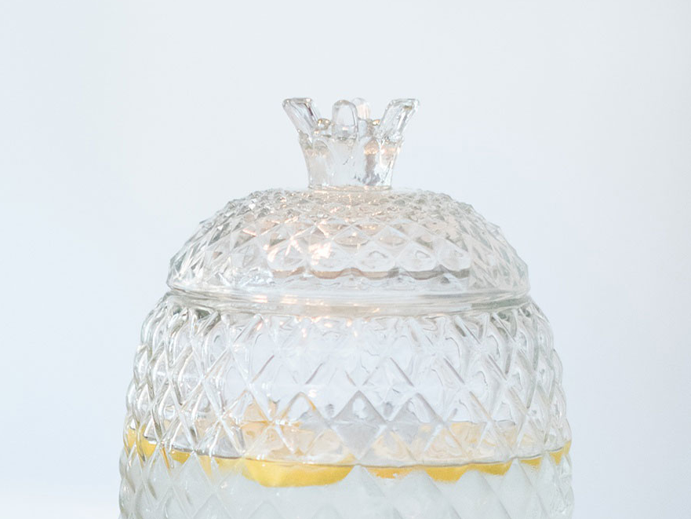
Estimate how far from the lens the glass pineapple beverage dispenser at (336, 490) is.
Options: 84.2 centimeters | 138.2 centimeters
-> 138.2 centimeters
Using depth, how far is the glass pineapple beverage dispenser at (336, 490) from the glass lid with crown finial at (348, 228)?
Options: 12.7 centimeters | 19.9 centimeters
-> 12.7 centimeters
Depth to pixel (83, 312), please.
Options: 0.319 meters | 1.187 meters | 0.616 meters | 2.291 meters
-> 2.291 meters
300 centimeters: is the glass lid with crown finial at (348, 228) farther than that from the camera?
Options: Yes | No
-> No
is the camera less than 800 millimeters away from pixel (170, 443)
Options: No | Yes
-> No
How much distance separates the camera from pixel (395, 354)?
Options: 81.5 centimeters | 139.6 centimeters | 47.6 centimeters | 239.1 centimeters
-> 139.6 centimeters
